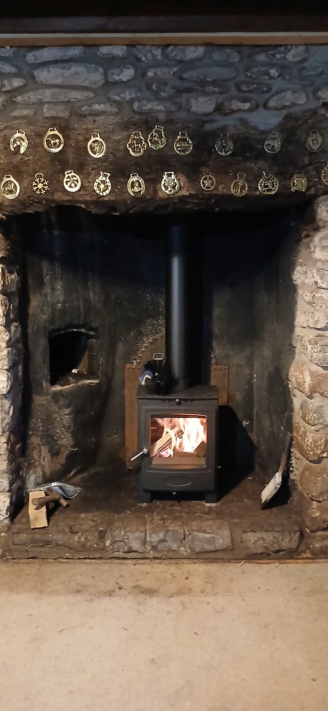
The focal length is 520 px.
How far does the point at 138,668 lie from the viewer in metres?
1.79

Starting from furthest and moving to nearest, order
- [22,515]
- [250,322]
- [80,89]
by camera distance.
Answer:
[250,322] > [22,515] > [80,89]

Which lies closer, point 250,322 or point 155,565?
point 155,565

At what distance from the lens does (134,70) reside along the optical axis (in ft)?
7.04

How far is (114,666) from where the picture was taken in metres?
1.80

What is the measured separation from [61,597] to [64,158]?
1.81 meters

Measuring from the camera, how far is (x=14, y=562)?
2393 millimetres

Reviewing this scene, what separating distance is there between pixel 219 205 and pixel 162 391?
925 millimetres

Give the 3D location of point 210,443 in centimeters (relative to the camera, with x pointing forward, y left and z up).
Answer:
(257, -23, -43)

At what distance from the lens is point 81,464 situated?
9.71ft

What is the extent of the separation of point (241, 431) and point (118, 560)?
108cm

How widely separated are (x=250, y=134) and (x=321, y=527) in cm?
178

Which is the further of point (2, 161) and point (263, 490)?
point (263, 490)

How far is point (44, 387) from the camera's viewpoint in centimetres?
272

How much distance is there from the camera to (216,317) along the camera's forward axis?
3.02 m

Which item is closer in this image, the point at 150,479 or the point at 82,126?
the point at 82,126

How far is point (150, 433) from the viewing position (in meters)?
2.57

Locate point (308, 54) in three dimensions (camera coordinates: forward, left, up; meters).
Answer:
(2.17, -0.60, 1.25)

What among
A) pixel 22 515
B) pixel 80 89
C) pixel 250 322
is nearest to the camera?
pixel 80 89

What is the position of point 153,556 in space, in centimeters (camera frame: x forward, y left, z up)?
(240, 5, -92)

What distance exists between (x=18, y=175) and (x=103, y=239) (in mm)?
802

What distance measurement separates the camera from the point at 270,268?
9.30 feet

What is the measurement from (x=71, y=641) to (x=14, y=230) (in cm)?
177
